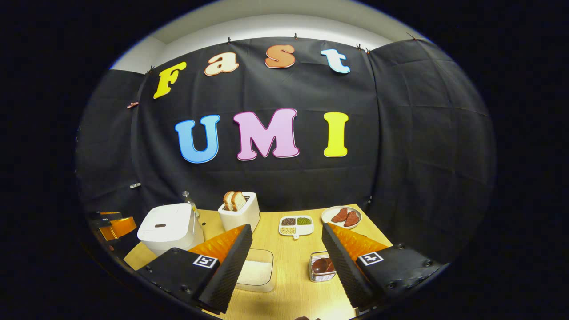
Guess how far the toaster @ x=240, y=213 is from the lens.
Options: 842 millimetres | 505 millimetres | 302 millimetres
505 millimetres
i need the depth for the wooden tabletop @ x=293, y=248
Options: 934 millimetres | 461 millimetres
461 millimetres
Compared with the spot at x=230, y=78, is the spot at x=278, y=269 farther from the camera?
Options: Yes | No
No
